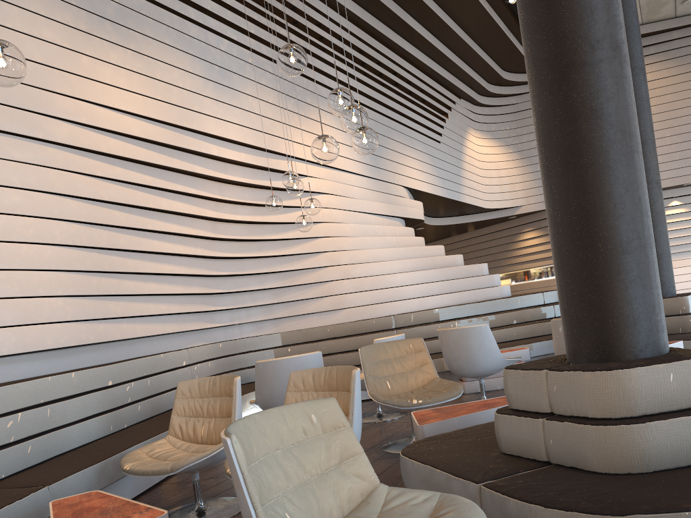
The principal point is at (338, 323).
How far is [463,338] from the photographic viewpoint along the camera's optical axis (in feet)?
17.2

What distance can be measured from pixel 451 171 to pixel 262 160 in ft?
20.4

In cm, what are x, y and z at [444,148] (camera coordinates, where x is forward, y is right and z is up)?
(1142, 203, 335)

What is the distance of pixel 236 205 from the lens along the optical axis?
6299 mm

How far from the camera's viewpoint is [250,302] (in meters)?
6.90

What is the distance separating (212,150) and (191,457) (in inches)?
138

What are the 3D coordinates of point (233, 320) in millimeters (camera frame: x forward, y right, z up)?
(6816, -1208, 30)

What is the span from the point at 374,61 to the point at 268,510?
8972 mm

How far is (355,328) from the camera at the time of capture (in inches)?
290

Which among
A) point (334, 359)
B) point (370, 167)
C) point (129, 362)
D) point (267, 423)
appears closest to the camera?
point (267, 423)

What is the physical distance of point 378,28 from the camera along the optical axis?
9.11 metres

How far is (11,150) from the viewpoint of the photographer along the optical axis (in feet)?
12.8

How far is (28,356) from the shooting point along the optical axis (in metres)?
4.00

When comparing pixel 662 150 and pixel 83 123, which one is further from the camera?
pixel 662 150

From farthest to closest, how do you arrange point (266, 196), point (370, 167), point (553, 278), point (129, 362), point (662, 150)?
point (553, 278), point (662, 150), point (370, 167), point (266, 196), point (129, 362)

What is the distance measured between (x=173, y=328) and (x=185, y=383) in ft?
6.60

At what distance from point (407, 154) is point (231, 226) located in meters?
4.45

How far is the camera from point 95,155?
4.54m

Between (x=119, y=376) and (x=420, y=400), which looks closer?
(x=420, y=400)

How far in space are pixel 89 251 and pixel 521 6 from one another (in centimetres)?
342

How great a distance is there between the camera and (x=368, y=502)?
1.99m

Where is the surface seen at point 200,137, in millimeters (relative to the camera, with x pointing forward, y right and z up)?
(5532, -1288, 1731)
